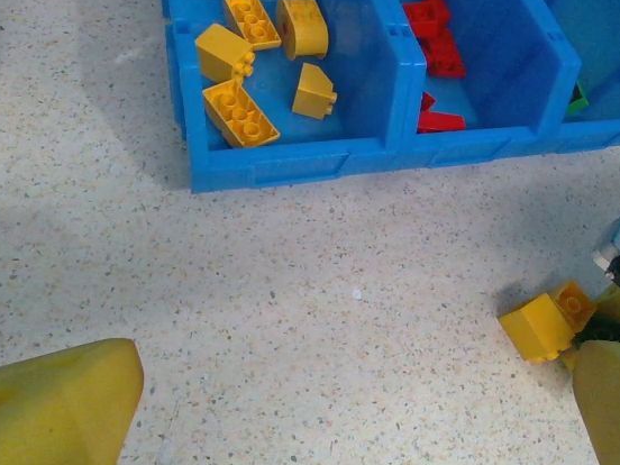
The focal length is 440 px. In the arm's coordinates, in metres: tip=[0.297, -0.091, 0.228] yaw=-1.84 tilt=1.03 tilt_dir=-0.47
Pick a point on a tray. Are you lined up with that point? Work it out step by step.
Tray: pixel (316, 165)
Spot straight below the gripper: (250, 423)
Error right in the image ≈ 0.023 m
Error up in the image ≈ 0.168 m
Image right, in the arm's axes = (cos(yaw), sin(yaw)) = (cos(-1.84), sin(-1.84)) = (-0.266, -0.964)
Image up, in the arm's axes = (-sin(yaw), cos(yaw)) = (0.964, -0.266)
Move = error right · image right + error up · image up = 0.023 · (-0.266, -0.964) + 0.168 · (0.964, -0.266) = (0.156, -0.067) m
Goal = tip + move = (0.297, -0.091) + (0.156, -0.067) = (0.453, -0.158) m
Distance to move = √(0.156² + (-0.067)²) = 0.170 m
Lined up (within 0.02 m)? 0.170 ≥ 0.02, so no
